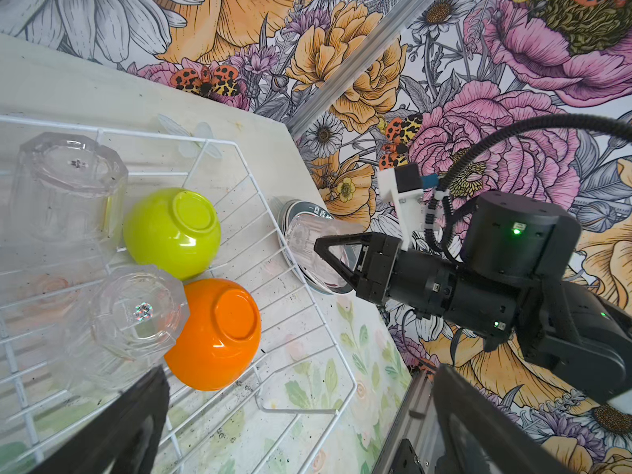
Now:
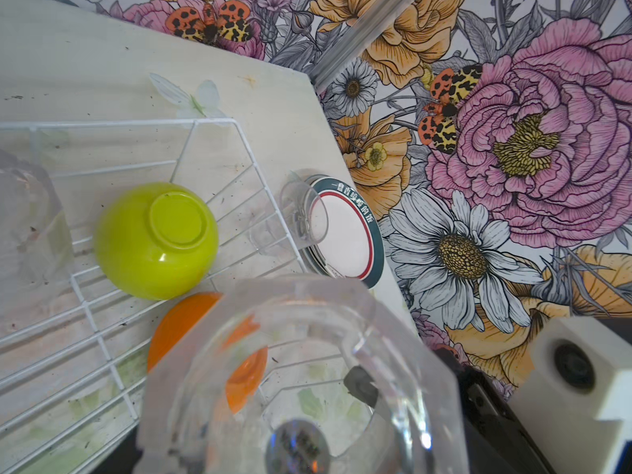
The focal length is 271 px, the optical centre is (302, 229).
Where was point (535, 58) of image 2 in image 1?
[459, 108]
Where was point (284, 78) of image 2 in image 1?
[266, 126]
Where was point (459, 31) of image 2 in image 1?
[402, 90]
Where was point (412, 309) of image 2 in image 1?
[390, 327]
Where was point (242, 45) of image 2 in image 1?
[231, 99]
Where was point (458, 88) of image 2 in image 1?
[406, 131]
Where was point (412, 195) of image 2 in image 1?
[379, 220]
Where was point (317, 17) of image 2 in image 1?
[291, 79]
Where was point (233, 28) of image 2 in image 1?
[224, 85]
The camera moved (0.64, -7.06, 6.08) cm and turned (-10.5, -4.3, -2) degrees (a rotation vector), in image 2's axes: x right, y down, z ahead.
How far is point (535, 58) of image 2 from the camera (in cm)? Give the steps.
In image 1: (459, 108)
Lens distortion: small, but non-square pixels can throw off triangulation
Estimated depth ≈ 45.4 cm
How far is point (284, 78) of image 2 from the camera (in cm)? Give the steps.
In image 1: (266, 126)
Lens distortion: small, but non-square pixels can throw off triangulation
Estimated depth ≈ 58.4 cm
